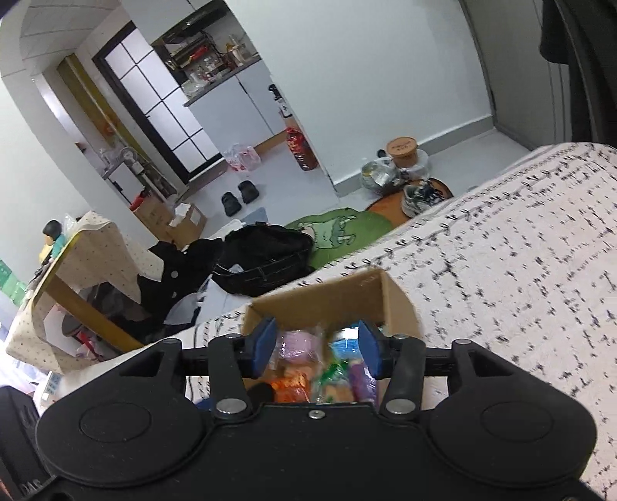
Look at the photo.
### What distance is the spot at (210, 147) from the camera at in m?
2.77 m

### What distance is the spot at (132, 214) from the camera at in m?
1.50 m

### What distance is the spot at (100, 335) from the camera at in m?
0.78 m

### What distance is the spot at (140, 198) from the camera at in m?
1.63 m

